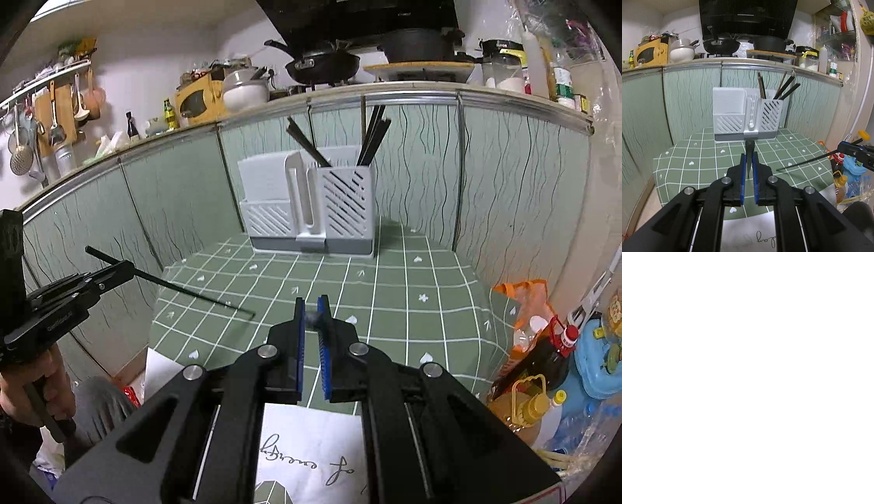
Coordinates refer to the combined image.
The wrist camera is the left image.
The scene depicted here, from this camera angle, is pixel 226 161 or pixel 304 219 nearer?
pixel 304 219

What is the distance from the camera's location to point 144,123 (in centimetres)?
99.5

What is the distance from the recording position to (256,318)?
12.79 inches

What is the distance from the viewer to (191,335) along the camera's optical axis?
1.009 feet

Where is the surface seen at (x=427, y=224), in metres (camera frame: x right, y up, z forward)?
(0.357, 0.070, 0.657)

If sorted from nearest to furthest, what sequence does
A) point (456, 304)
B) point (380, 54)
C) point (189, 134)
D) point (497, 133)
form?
point (456, 304) → point (497, 133) → point (189, 134) → point (380, 54)

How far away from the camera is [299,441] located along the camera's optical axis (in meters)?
0.171

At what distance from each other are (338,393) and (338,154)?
0.402 m

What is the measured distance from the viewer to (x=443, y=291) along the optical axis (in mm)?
304

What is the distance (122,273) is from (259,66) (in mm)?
1567

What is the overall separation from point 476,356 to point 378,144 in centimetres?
29.5

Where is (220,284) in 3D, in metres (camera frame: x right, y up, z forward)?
(-0.156, -0.066, 0.405)

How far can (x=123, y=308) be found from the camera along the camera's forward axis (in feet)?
2.101

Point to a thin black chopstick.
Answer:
[187, 291]

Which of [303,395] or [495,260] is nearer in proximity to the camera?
[303,395]

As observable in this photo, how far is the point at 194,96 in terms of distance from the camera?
1028 mm

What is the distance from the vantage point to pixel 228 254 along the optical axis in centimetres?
49.7

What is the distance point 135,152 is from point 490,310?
100.3 centimetres
